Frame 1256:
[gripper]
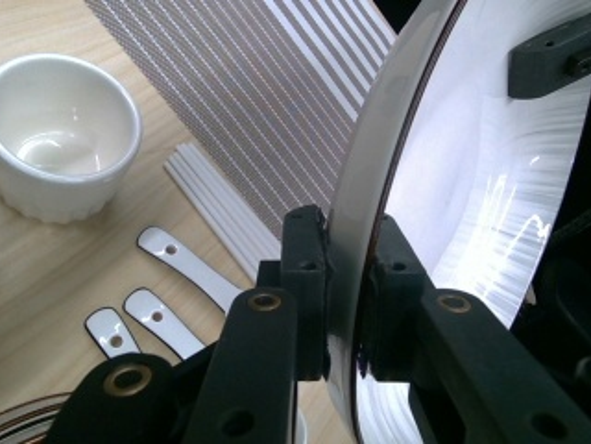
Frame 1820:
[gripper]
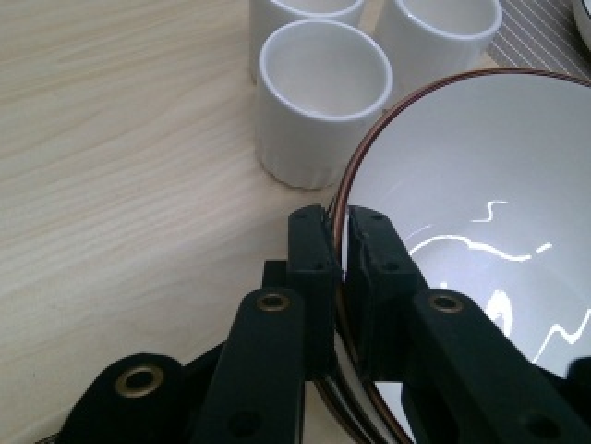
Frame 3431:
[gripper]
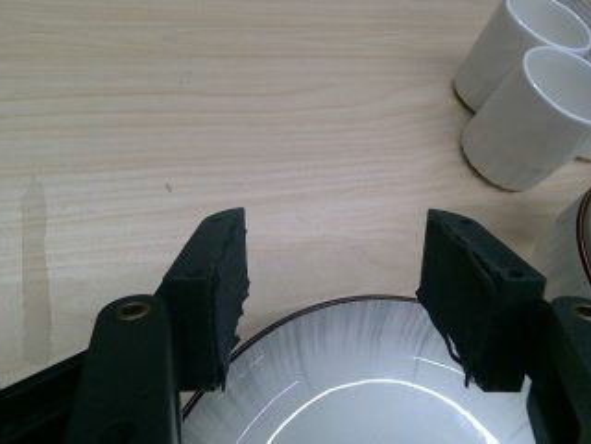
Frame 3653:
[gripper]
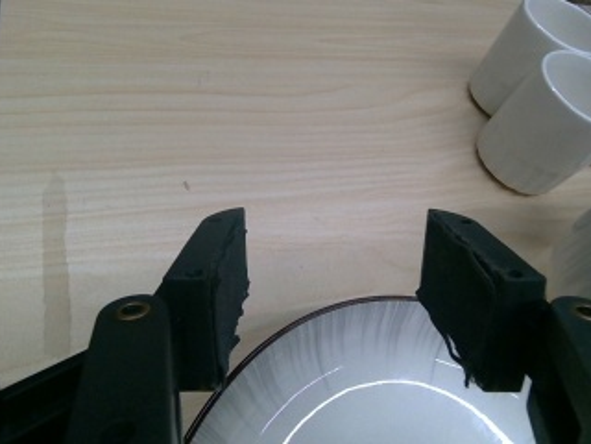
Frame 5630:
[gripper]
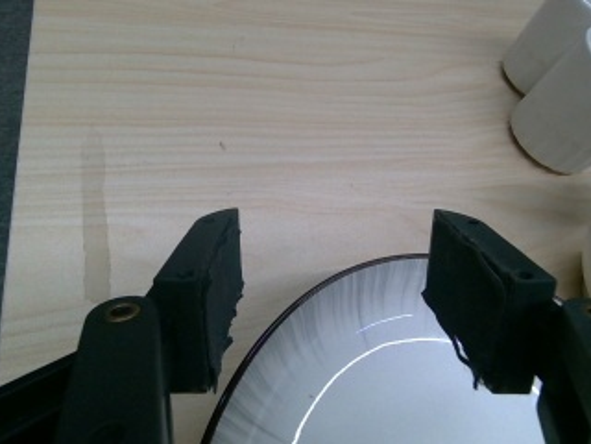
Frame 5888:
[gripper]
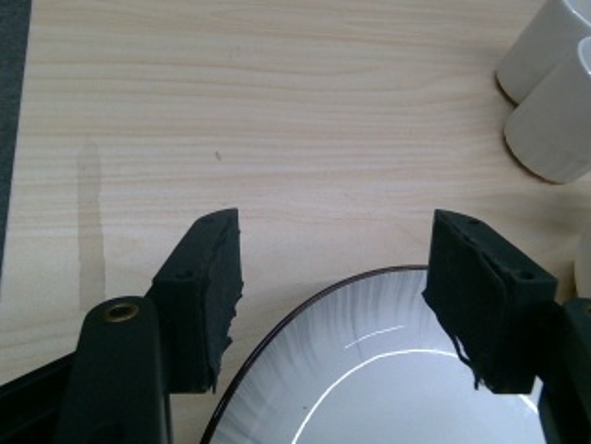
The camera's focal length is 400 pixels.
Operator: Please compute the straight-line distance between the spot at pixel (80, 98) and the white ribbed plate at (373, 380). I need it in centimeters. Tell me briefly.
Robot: Straight line: 19.5 centimeters.
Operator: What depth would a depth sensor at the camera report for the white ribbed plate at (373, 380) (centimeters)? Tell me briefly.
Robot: 15.9 centimeters or so.
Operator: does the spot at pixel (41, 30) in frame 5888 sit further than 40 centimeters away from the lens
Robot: no
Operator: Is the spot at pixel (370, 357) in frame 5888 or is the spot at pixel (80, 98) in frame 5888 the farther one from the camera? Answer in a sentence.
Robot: The spot at pixel (80, 98) in frame 5888, it's more distant.
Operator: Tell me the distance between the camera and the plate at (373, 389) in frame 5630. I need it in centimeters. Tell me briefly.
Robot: 15.6 centimeters or so.
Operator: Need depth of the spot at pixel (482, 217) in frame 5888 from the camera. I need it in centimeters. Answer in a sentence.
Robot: The spot at pixel (482, 217) in frame 5888 sits about 23.1 centimeters away.
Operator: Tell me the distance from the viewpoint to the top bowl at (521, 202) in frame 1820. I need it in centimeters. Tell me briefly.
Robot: Roughly 18.1 centimeters.
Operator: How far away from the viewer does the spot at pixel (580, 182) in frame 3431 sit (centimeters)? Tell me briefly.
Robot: Somewhere near 28.5 centimeters.
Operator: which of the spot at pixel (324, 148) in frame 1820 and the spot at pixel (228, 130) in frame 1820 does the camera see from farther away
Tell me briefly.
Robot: the spot at pixel (228, 130) in frame 1820
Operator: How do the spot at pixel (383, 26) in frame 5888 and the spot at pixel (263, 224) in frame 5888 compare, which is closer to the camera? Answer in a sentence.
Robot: The closer one is the spot at pixel (263, 224) in frame 5888.
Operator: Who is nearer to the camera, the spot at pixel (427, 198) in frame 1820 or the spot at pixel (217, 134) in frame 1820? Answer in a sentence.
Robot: It looks like the spot at pixel (427, 198) in frame 1820 is nearer.
